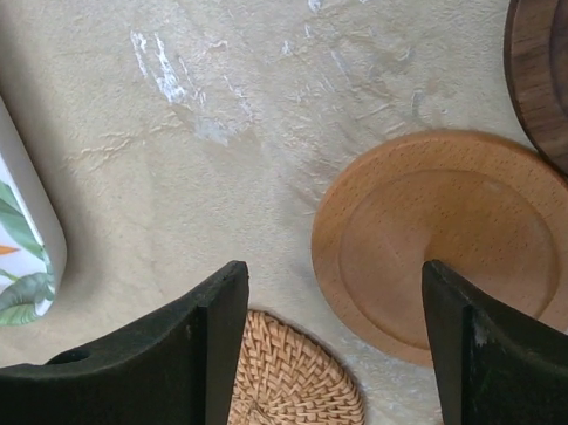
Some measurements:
the woven disc at pixel (298, 406) left or right of hand - left
the woven disc at pixel (298, 406) depth - 8.0 inches
